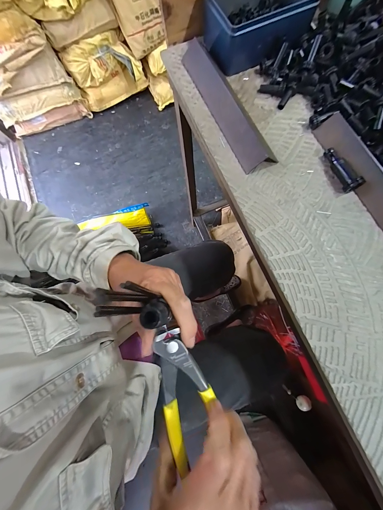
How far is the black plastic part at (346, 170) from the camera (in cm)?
28.0
